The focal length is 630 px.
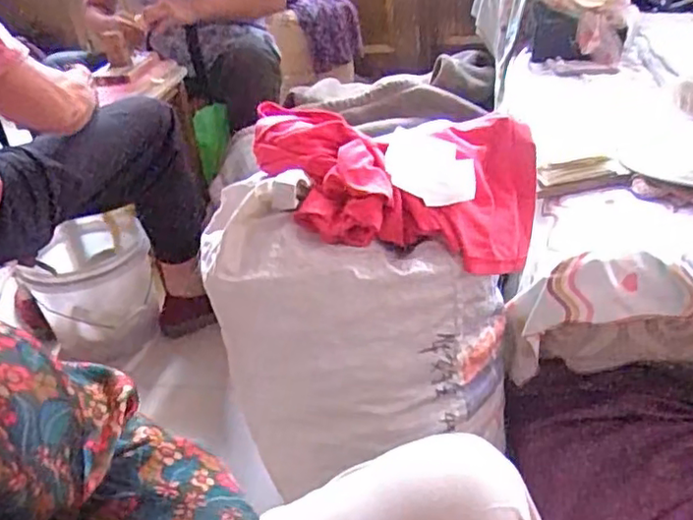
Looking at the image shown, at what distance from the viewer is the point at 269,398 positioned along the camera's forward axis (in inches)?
27.83

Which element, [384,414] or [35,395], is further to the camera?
[384,414]

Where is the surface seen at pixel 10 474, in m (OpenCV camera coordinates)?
(-0.116, 0.074, 0.222)

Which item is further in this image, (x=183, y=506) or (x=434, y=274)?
(x=434, y=274)

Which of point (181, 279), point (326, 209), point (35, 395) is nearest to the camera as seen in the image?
point (35, 395)

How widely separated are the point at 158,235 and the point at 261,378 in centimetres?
61.5

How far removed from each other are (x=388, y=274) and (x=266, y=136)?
0.675 feet

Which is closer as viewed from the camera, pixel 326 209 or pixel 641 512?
pixel 326 209

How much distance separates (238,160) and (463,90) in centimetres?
56.4

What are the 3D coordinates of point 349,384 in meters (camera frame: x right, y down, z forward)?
(0.003, 0.132, 0.669)

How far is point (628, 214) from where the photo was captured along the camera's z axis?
784 mm

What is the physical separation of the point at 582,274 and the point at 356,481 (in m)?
0.418

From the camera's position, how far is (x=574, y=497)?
0.791 m

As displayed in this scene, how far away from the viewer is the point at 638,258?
0.714 meters

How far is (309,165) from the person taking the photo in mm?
674

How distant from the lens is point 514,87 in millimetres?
1357

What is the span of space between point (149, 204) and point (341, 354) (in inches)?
25.22

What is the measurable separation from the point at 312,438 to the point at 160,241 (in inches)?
24.63

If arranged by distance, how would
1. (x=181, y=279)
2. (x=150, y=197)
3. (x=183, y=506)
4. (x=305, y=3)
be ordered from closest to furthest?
(x=183, y=506)
(x=150, y=197)
(x=181, y=279)
(x=305, y=3)

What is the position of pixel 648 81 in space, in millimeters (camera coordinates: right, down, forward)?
(595, -353, 1224)

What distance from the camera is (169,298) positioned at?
1303mm

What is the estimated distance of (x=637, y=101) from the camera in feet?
4.184

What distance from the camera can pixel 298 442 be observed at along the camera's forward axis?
756mm
